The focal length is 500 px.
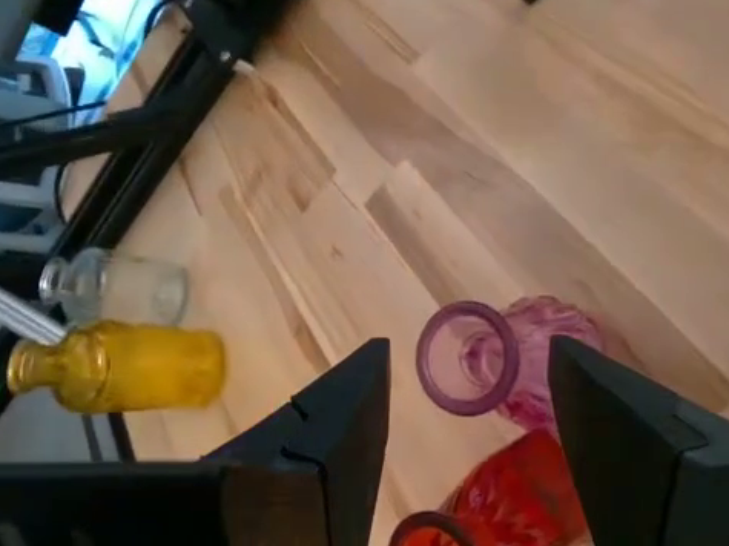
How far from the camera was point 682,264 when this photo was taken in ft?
0.716

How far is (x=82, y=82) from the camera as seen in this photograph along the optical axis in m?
1.776

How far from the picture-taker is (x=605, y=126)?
0.252 meters

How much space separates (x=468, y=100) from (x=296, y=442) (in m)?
0.289

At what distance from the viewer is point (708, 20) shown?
0.748 feet

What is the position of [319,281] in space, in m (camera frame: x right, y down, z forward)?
(-0.031, 0.006, 0.364)

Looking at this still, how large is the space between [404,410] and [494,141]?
0.171 metres

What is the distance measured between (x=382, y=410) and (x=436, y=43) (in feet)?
1.001

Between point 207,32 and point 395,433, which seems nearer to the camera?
point 395,433

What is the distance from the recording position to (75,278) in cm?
40.0

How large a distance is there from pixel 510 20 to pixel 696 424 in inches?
11.88

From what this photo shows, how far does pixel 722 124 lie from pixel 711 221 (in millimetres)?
48

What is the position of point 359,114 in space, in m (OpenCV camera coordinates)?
(-0.002, -0.117, 0.368)

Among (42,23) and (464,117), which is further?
(42,23)

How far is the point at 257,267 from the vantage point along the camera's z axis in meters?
0.409

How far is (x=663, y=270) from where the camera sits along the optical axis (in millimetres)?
223

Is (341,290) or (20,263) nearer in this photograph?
(341,290)

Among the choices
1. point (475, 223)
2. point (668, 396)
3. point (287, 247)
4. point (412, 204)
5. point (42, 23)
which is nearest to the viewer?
point (668, 396)

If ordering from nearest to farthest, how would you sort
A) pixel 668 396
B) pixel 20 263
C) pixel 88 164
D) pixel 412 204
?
1. pixel 668 396
2. pixel 412 204
3. pixel 20 263
4. pixel 88 164

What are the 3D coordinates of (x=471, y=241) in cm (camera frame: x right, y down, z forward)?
(6.4, -1.9, 29.1)

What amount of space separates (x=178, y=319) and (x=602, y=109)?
37.6 centimetres

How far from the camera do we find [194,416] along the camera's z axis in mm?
425

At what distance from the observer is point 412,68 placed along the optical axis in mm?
344
